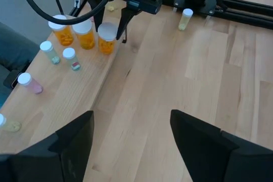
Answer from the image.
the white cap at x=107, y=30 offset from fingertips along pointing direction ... 28.6 centimeters
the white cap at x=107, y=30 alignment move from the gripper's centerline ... left by 4.0 centimeters; up by 5.0 centimeters
